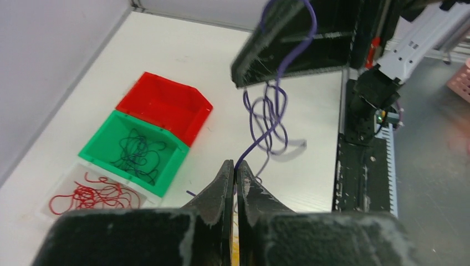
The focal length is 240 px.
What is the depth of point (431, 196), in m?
0.52
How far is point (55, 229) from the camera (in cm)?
3.3
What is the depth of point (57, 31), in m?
0.59
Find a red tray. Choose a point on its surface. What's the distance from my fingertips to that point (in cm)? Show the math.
Where the fingertips would meet: at (235, 163), depth ≈ 14.9 cm
Red tray: at (162, 102), depth ≈ 62.2 cm
Forward = object depth - fingertip depth = 62.2 - 14.9 = 47.3 cm
Right of the fingertips ≈ -19.8 cm
Down from the fingertips ≈ -10.1 cm
Straight-line distance = √(forward² + right² + down²) = √(47.3² + (-19.8)² + (-10.1)²) = 52.3 cm
